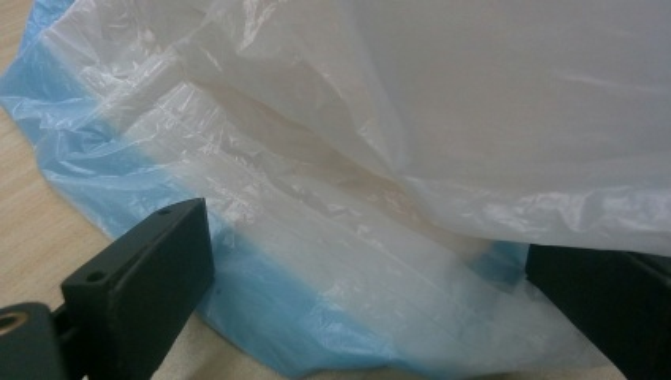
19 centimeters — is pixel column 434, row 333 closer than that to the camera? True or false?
True.

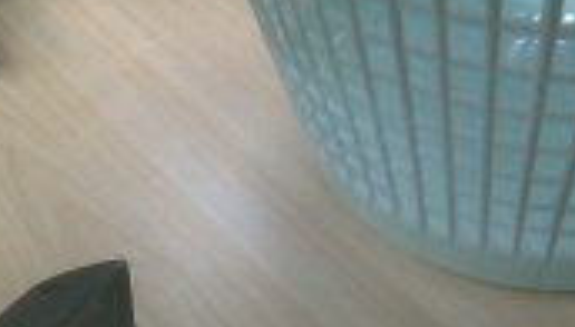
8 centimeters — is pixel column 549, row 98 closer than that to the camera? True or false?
False.

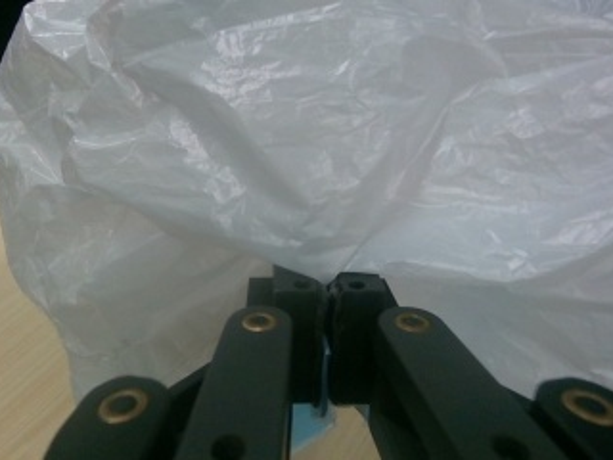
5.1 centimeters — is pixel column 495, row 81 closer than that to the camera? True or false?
False.

